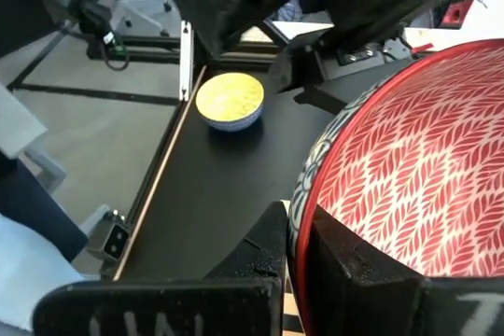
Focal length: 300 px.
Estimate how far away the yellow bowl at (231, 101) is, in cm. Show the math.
Physical span ≈ 11.9 cm
Opposite edges: (195, 102), (263, 102)
Span in the image = 263 − 195 = 68 px
Depth = focal length × physical span ÷ span in the image = 300 × 11.9 ÷ 68 = 52.5 cm
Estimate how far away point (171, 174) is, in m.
0.500
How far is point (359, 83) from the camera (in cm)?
14.5
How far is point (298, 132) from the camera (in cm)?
53.4
